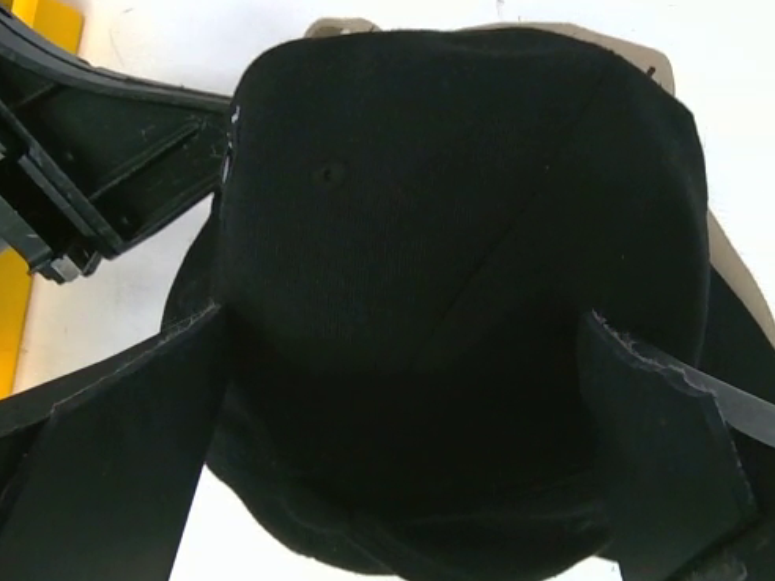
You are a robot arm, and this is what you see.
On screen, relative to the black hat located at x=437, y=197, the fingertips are lower.
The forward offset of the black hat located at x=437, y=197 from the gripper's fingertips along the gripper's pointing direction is 0.021m.
